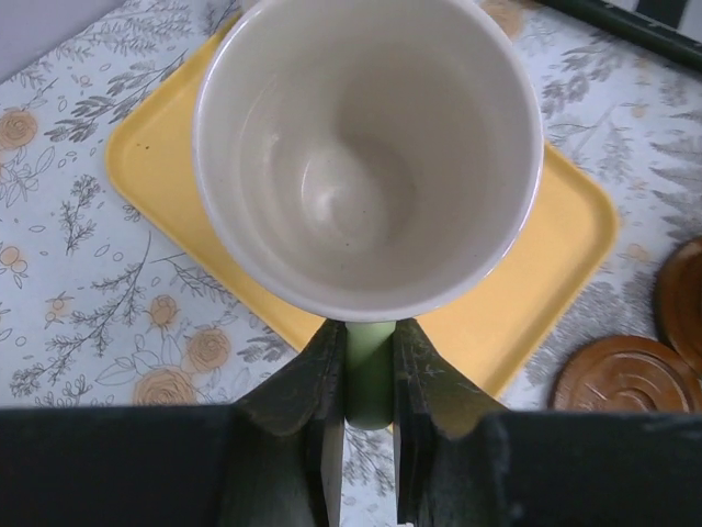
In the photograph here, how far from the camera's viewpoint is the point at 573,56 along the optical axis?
13.78 inches

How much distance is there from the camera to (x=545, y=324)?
308 mm

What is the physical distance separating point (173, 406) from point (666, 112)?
0.42 meters

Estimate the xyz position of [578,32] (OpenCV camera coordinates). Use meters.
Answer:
(0.177, -0.179, 0.353)

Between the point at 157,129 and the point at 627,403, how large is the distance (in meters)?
0.37

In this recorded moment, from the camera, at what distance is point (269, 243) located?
0.422 ft

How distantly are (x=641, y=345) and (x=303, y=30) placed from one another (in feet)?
1.00

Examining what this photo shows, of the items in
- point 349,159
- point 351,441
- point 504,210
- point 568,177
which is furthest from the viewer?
point 568,177

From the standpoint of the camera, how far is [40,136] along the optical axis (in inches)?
13.23

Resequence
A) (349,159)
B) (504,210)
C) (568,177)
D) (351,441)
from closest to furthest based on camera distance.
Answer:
(504,210), (349,159), (351,441), (568,177)

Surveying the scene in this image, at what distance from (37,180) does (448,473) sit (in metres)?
0.37

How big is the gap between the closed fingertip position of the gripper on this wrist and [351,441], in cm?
18.4

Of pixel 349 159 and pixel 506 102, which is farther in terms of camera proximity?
pixel 349 159

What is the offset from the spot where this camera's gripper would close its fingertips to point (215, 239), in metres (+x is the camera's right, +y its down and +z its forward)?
(-0.098, -0.036, 0.173)

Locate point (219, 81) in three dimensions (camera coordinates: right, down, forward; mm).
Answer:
(-31, -43, 113)

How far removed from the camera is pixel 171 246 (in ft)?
1.07

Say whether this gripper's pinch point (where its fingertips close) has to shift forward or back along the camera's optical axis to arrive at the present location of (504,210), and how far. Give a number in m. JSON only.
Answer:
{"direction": "back", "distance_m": 0.035}

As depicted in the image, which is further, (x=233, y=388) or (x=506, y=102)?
(x=233, y=388)

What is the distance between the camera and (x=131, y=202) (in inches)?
12.38

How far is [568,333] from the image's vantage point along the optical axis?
0.32 metres

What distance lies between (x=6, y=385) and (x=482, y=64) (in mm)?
342

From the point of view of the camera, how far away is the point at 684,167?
0.34 m

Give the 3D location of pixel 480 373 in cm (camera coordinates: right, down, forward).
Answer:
(8.7, 7.4, 30.9)

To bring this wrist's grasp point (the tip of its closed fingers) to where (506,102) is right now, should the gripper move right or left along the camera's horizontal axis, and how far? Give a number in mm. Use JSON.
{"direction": "right", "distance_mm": 30}

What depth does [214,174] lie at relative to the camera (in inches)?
4.54

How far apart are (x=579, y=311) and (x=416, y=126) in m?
0.24

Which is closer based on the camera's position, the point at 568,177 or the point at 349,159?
the point at 349,159
